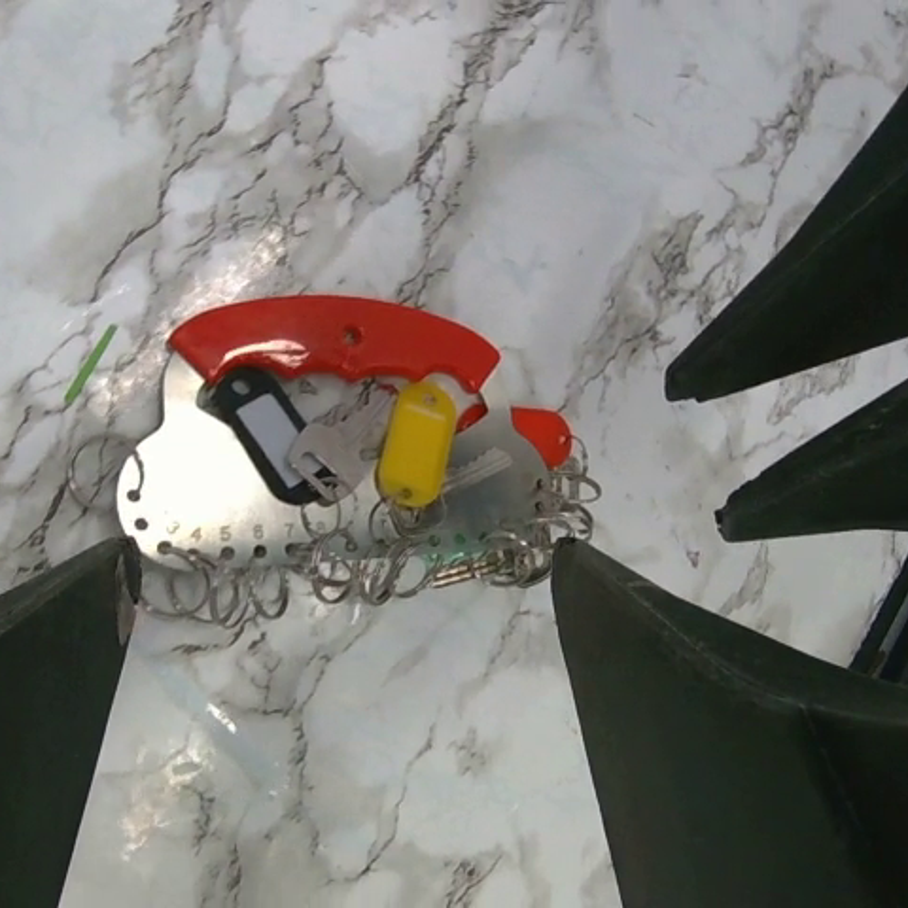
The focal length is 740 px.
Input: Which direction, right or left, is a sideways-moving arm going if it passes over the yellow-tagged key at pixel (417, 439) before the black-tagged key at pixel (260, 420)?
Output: Left.
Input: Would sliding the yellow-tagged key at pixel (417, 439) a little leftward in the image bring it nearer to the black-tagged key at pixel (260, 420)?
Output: Yes.
